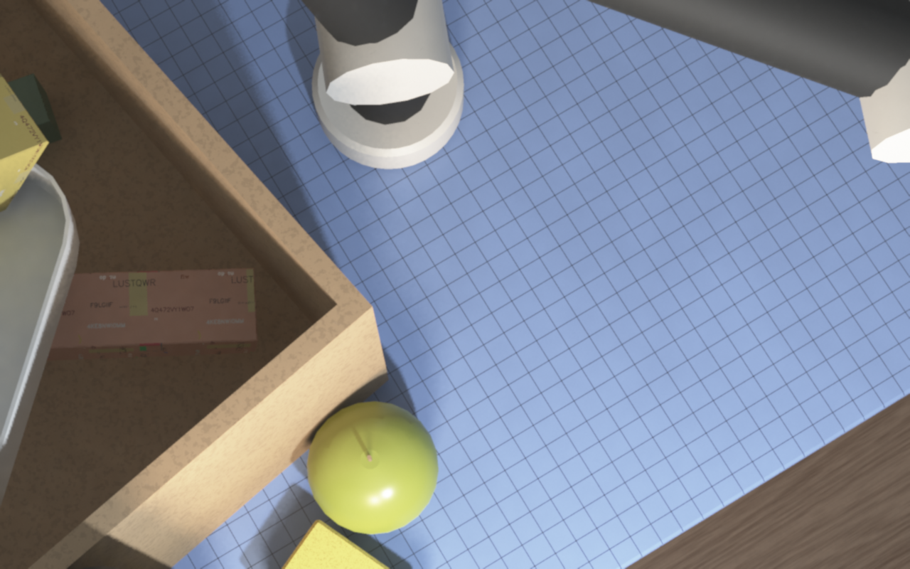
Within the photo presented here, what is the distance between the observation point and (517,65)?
126.1 cm

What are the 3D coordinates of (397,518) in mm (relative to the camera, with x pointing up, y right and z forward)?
(-139, -34, 1141)

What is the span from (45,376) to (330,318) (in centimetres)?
29.2

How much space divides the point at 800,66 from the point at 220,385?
0.471m

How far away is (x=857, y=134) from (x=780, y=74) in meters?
0.063

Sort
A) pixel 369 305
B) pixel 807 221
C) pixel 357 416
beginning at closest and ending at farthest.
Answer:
pixel 369 305 < pixel 357 416 < pixel 807 221

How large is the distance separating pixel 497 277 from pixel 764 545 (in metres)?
0.706

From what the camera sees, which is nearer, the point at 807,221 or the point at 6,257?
the point at 6,257

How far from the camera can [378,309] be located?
4.017ft

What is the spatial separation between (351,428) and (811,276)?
31.7cm

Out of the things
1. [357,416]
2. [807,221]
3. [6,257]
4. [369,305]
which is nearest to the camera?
[369,305]

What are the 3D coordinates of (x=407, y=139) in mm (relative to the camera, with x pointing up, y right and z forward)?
(92, -30, 1213)

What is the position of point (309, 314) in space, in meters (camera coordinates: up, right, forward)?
(-0.019, -0.090, 1.190)

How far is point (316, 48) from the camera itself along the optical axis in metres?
1.264

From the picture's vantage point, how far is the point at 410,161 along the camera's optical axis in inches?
48.48

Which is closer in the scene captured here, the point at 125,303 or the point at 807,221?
the point at 125,303

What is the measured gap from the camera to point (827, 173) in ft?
4.078

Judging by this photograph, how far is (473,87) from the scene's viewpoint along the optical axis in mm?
1257

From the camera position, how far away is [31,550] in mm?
1189

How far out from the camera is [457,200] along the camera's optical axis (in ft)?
4.069

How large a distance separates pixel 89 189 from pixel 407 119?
212 millimetres

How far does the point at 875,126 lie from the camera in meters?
0.911
